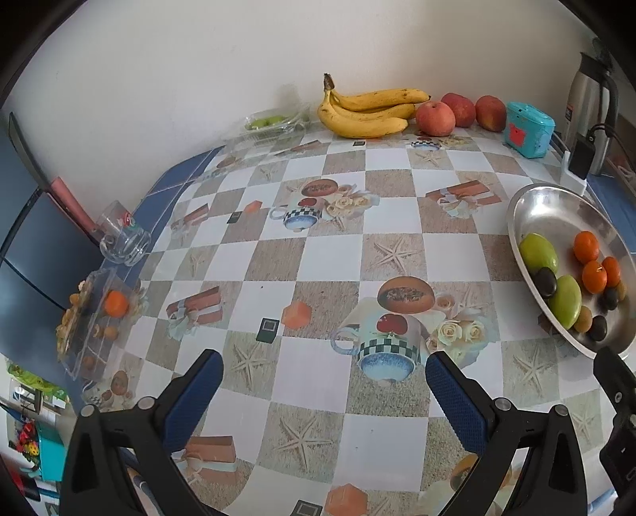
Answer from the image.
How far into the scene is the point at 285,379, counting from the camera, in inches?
7.8 in.

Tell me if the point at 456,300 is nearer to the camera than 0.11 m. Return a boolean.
False

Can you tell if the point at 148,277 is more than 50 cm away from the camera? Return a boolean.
False

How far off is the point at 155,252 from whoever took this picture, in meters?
0.367 m.

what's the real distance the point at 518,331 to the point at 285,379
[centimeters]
21.4 cm.

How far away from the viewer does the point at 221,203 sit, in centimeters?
37.8 cm.

